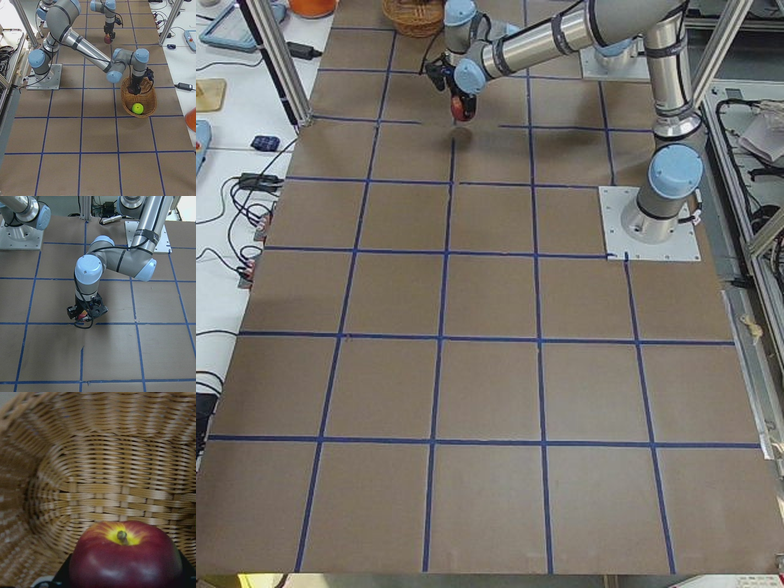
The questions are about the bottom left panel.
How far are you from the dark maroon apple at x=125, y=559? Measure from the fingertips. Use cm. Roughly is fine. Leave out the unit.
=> 5
